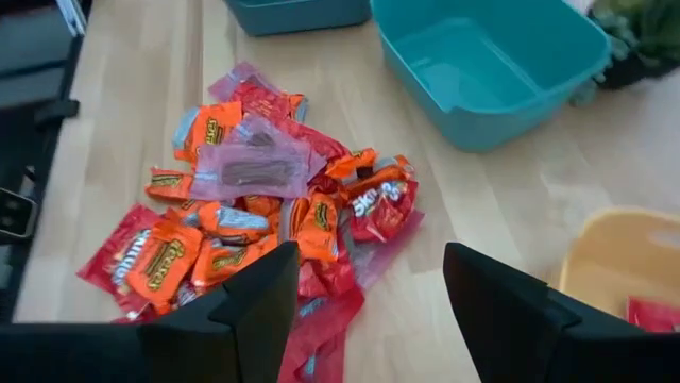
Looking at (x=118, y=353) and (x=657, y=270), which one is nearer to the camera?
(x=118, y=353)

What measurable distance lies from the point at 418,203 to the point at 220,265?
184 millimetres

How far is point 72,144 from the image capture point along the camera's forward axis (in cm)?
41.4

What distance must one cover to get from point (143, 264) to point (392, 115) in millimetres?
282

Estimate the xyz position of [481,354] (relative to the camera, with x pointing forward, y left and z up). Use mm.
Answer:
(84, -34, -39)

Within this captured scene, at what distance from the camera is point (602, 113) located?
344 millimetres

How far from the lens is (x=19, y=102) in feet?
5.816

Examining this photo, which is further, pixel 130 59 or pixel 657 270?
pixel 130 59

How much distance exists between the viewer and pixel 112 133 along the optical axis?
1.358ft

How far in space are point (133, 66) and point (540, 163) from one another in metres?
0.515

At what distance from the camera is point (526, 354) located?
67 millimetres

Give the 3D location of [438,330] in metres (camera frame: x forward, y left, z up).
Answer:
(0.274, -0.077, -0.108)

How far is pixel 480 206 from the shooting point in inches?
12.42

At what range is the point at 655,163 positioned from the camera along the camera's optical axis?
313 mm

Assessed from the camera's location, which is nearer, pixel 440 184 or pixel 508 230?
pixel 508 230

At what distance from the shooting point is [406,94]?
0.386 metres

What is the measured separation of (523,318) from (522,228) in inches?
10.42
